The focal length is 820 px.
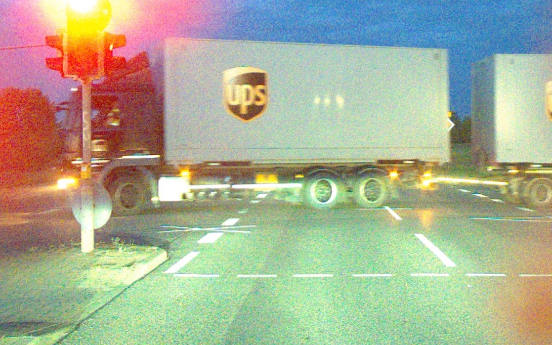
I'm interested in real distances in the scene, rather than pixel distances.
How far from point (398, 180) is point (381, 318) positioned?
14.3 m

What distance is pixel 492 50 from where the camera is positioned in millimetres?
21238

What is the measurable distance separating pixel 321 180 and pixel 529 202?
6.79 metres

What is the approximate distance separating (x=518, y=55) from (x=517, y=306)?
14769 mm

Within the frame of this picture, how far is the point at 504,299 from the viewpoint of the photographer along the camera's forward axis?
8234 millimetres

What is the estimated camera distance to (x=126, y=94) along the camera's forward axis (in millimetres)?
19234

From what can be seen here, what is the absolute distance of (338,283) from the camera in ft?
30.3

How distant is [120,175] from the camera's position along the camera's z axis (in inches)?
769

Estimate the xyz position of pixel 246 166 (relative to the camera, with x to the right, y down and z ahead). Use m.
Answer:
(-0.75, -0.14, 20.72)

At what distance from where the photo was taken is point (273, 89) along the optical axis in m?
20.0

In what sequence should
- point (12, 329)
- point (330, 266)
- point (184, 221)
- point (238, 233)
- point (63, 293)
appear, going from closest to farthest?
point (12, 329) < point (63, 293) < point (330, 266) < point (238, 233) < point (184, 221)

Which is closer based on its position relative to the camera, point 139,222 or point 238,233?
point 238,233

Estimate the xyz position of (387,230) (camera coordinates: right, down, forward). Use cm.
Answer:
(209, 104, 1527)

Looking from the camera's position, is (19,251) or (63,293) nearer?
(63,293)

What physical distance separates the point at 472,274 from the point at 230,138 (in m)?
10.6

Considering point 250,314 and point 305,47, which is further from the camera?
point 305,47

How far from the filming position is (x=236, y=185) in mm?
19832

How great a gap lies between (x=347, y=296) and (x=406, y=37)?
43.8 ft

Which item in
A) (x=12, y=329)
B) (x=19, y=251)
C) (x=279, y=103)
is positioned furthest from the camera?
(x=279, y=103)

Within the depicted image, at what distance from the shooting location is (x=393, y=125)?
2081 cm

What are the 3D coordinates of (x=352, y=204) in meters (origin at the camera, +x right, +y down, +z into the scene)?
(2.10, 0.83, 22.23)

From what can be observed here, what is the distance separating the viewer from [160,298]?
8.55m

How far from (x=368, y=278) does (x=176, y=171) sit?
11209mm
